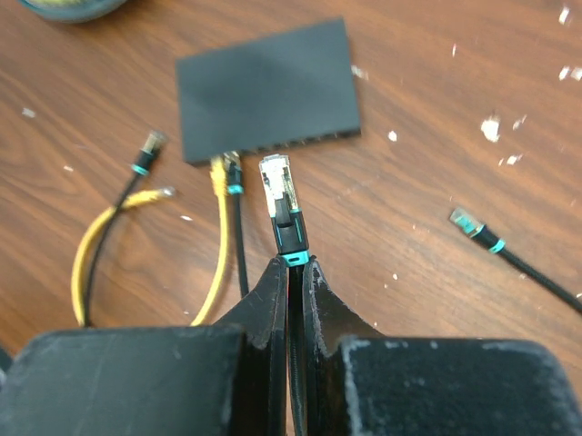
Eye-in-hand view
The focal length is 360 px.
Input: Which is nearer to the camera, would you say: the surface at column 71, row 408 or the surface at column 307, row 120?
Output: Should be the surface at column 71, row 408.
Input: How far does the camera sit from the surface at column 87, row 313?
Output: I'd estimate 351 mm.
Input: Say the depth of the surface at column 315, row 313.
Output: 91 mm.
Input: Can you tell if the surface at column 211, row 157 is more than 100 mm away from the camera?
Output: Yes
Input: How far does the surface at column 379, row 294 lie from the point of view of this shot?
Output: Close to 300 mm.
